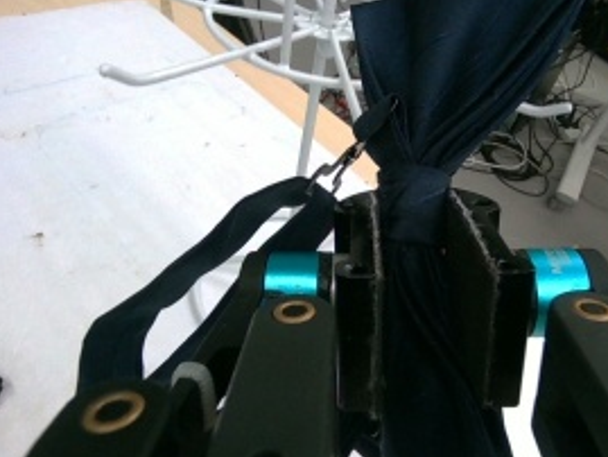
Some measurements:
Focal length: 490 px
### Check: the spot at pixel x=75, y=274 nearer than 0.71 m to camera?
yes

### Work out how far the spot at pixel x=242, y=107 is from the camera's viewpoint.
Looking through the camera, the spot at pixel x=242, y=107 is about 50.2 cm away.

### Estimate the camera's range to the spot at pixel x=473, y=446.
The distance between the lens and the spot at pixel x=473, y=446 is 8.9 cm.

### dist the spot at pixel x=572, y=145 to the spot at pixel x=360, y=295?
Taking depth into account, the spot at pixel x=572, y=145 and the spot at pixel x=360, y=295 are 201.5 cm apart.

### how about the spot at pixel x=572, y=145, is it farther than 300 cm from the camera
no

